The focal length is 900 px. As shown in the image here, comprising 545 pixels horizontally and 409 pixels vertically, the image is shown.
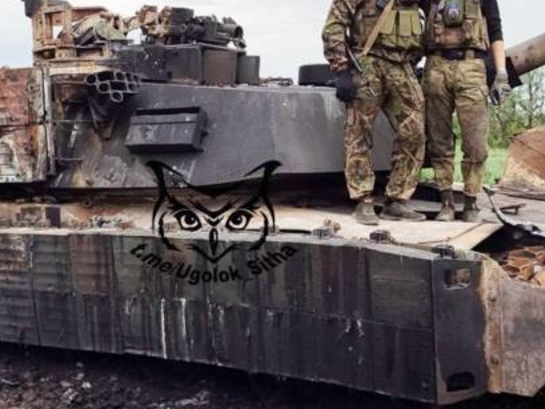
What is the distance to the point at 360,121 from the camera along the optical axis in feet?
19.0

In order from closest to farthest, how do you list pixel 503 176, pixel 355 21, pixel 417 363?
pixel 417 363 → pixel 355 21 → pixel 503 176

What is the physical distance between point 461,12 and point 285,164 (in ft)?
4.89

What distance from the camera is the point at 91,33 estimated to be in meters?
7.53

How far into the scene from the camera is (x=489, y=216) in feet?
19.2

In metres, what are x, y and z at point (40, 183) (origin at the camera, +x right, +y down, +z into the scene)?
(-1.79, -0.17, 6.96)

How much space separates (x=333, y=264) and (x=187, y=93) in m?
1.92

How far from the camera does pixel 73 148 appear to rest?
21.9 ft

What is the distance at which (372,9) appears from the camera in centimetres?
570

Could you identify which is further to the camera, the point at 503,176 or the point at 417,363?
the point at 503,176

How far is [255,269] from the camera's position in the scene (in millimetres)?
5353

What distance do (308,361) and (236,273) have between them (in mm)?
671

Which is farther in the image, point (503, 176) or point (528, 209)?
point (503, 176)

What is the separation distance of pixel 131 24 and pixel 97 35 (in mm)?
334

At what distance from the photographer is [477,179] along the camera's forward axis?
5847 millimetres

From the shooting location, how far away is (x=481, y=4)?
5.85 meters

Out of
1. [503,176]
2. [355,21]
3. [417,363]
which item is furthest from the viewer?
[503,176]

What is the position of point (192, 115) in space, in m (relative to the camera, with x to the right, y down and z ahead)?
(-0.55, -0.61, 6.14)

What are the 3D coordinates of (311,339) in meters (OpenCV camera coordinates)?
(0.22, 0.77, 5.22)

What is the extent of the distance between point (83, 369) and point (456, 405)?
272 cm

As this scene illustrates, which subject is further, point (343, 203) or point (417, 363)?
point (343, 203)

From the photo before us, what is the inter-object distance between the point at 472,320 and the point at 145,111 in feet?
9.31

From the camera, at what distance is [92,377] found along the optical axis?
652cm
